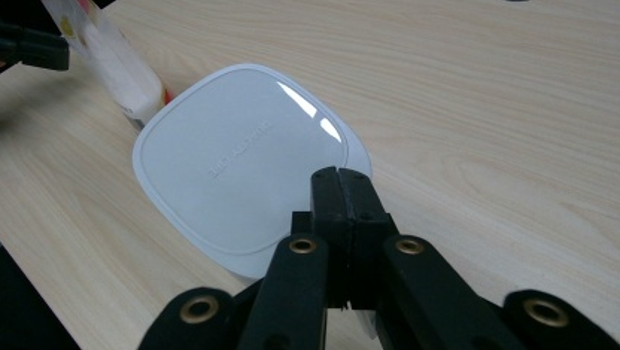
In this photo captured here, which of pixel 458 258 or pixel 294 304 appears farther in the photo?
pixel 458 258

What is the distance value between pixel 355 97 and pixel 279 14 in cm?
18.9

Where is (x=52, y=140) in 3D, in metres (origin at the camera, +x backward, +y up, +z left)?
(-0.346, 0.037, 0.278)

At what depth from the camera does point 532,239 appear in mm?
209

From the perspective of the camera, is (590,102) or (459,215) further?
(590,102)

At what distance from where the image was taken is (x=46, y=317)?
31.9 centimetres

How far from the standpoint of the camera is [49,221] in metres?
0.284

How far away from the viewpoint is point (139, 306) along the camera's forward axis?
8.90 inches

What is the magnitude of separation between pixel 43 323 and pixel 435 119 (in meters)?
0.421

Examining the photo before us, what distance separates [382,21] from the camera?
368mm

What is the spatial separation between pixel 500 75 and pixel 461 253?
7.11 inches

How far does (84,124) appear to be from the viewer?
1.159 ft

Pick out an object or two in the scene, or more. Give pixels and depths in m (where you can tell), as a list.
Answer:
- red-and-white spouted pouch (112, 55): 0.216 m
- glossy lid (233, 158)

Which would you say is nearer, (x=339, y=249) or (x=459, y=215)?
(x=339, y=249)

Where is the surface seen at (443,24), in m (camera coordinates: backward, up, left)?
(-0.347, 0.162, -0.144)

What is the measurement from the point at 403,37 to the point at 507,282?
0.260 meters

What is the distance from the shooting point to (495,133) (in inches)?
10.20

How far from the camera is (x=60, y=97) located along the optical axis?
391mm
